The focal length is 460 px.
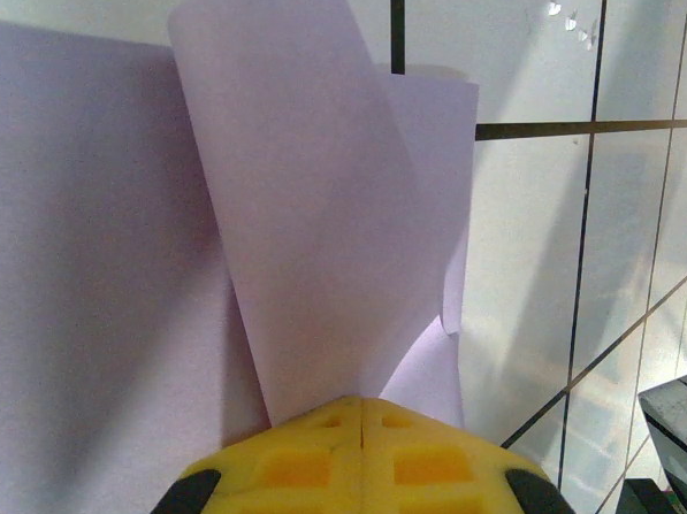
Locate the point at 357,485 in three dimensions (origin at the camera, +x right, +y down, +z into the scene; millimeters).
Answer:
(2, 31, 61)

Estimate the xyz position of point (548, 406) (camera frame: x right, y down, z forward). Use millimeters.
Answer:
(77, 56, 169)

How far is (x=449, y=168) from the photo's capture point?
0.101 m

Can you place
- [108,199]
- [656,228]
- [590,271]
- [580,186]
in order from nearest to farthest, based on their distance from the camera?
1. [108,199]
2. [580,186]
3. [590,271]
4. [656,228]

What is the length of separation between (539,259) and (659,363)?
0.702 ft

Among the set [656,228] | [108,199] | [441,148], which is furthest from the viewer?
[656,228]

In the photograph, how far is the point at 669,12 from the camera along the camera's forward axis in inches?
7.38

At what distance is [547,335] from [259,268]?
0.404 feet

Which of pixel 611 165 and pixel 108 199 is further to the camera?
pixel 611 165

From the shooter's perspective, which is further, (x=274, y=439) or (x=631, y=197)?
(x=631, y=197)

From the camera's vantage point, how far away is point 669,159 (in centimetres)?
22.4

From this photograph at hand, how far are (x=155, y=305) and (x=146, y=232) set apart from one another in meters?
0.010

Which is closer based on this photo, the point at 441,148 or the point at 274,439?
the point at 274,439

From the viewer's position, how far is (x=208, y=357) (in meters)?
0.071

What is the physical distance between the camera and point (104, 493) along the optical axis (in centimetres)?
6.4

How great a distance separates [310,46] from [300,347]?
0.164 feet

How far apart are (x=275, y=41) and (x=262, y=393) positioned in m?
0.057

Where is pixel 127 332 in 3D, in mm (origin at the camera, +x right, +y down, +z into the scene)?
(-29, 10, 62)

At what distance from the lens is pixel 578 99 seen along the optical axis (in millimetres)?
143

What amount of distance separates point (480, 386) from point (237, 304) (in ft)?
0.283

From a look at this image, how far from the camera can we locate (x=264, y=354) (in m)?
0.076

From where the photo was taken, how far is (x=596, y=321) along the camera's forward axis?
19.0 cm

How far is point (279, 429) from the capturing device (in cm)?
7.7
